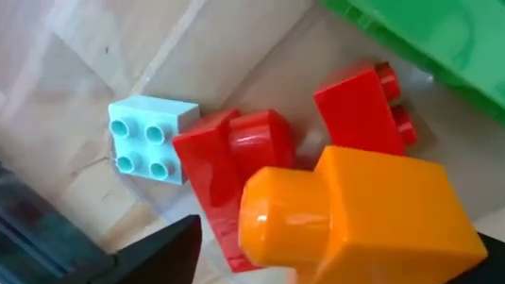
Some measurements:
Input: To back off from the light blue brick @ column 149, row 137, should the gripper head right or left in the camera's view?
Output: Right.
Input: Scanning the image like a line of English text, which would you come to first, the light blue brick @ column 149, row 137 or the orange brick @ column 405, row 255?
Output: The light blue brick.
Input: Turn the image a quarter turn counterclockwise. Which of the orange brick @ column 405, row 255 or the light blue brick @ column 149, row 137 would then be further left?
Output: The light blue brick.
Input: Does hugging the right side of the frame give more or less clearance from the orange brick @ column 405, row 255 than hugging the left side?
Output: Less.
Input: Which of the orange brick @ column 405, row 255 or the light blue brick @ column 149, row 137 leaves more empty space between itself and the bottom of the image?
Output: The light blue brick.
